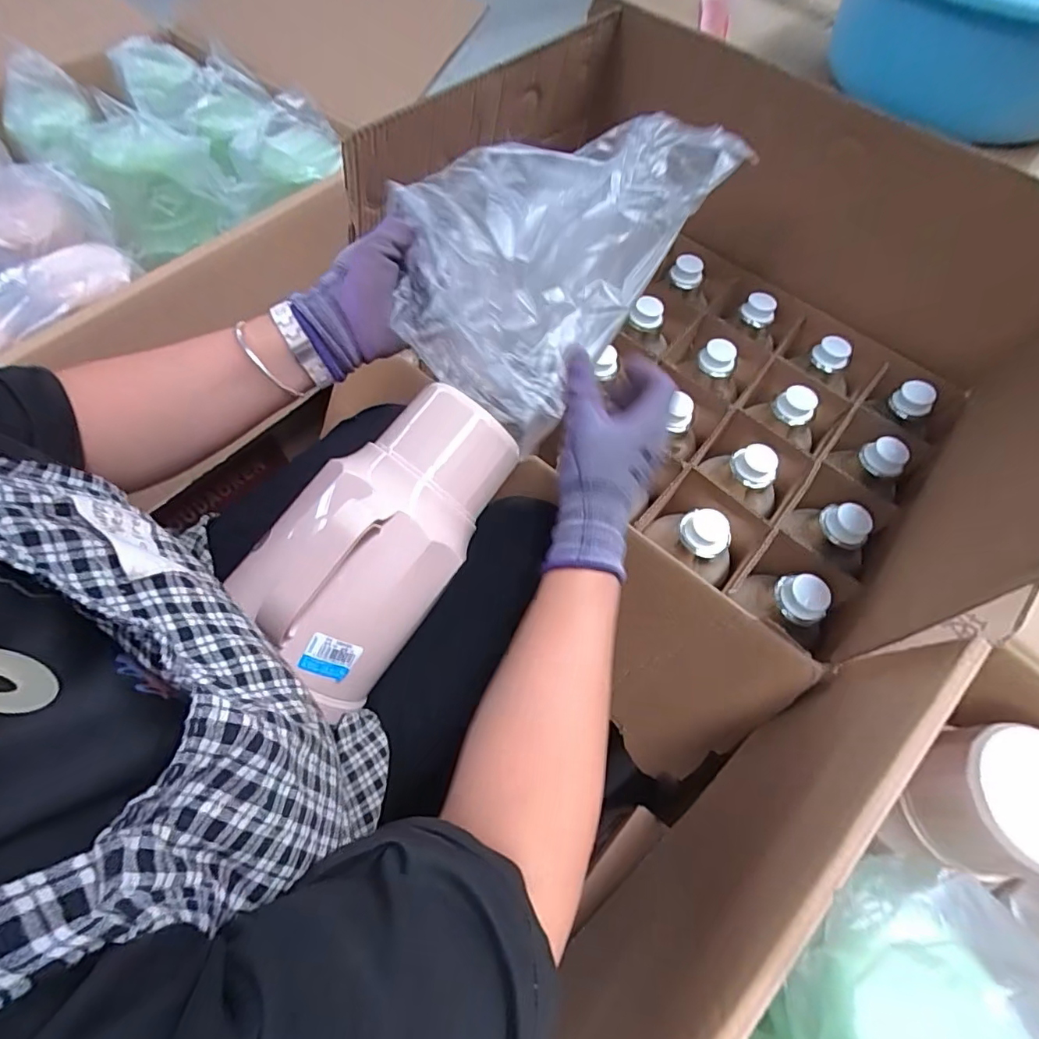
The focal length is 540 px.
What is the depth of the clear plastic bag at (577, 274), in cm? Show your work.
Endpoints: (748, 145), (519, 452)
True size ≈ 33.1 cm
Size in pixels = sqrt((748 - 519)^2 + (452 - 145)^2) = 383 px
Distance from the camera = focal length * true size / size in pixels = 540 * 33.1 / 383 = 46.7 cm
